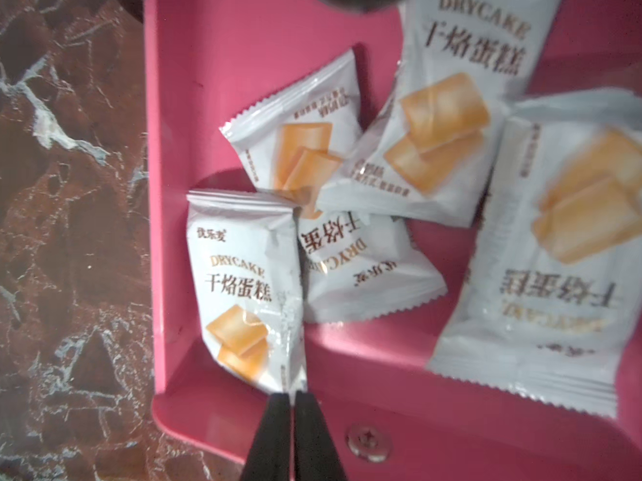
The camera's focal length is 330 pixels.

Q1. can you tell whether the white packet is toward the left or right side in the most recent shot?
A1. right

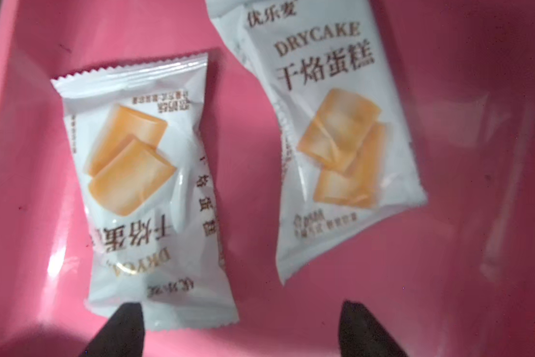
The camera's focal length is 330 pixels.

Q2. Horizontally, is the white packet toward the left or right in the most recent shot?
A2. left

